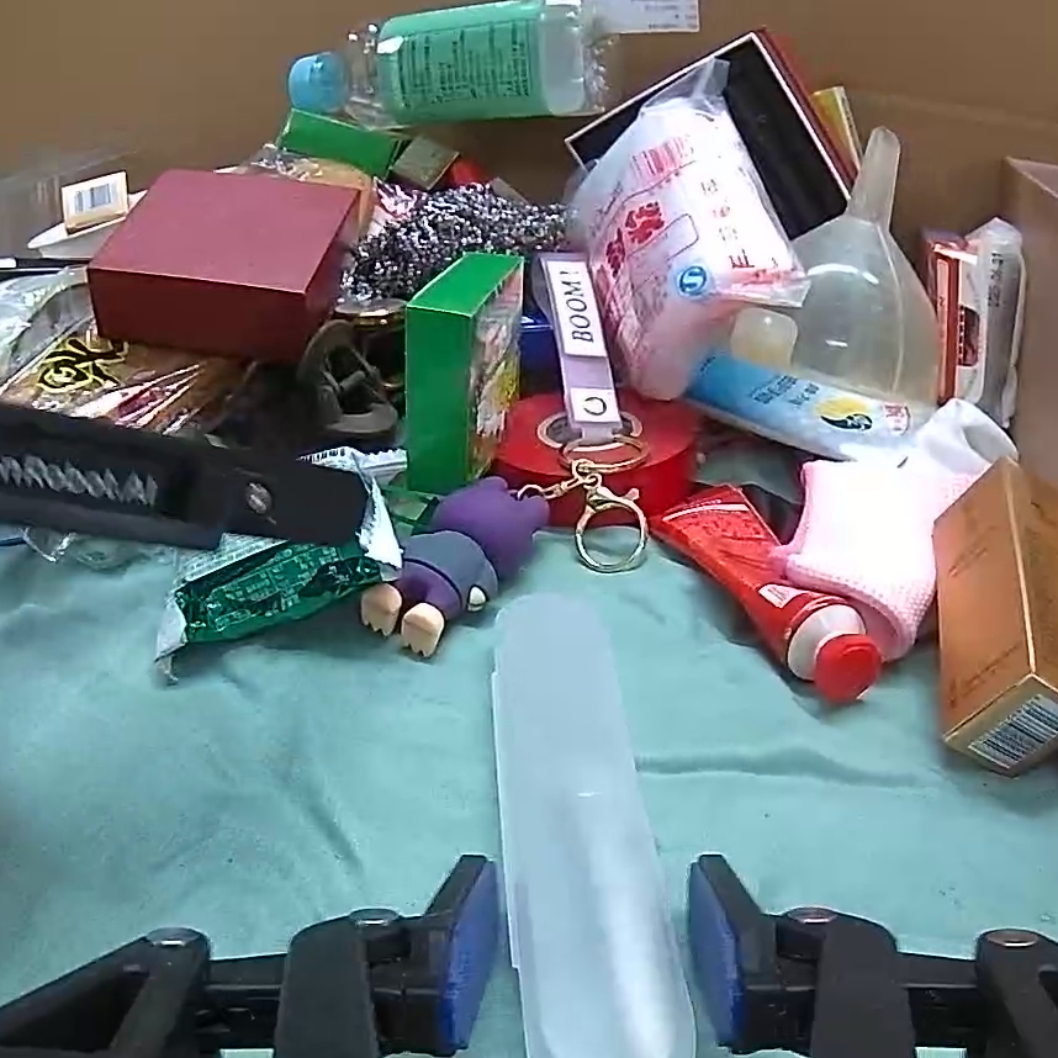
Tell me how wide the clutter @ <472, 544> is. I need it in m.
0.03 metres.

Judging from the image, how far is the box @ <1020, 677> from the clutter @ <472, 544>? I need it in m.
0.15 metres.

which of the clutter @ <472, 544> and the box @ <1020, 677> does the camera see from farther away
The clutter.

